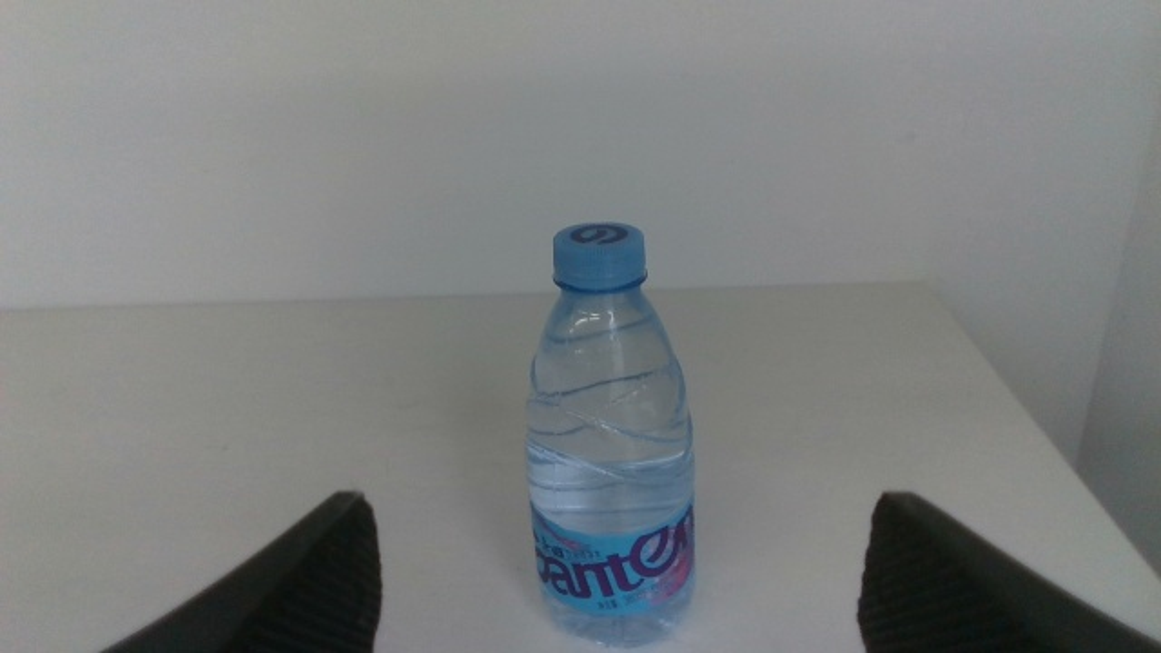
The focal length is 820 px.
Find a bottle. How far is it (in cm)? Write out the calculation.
Pixel: (610, 427)
Opposite edges: (528, 434), (692, 434)
Size in pixels = 692 - 528 = 164 px
Physical size ≈ 5.8 cm
Distance = focal length × physical size / size in pixels = 820 × 5.8 / 164 = 29.0 cm
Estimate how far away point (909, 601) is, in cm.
10.3
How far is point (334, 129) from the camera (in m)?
0.59
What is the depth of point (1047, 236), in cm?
59.9
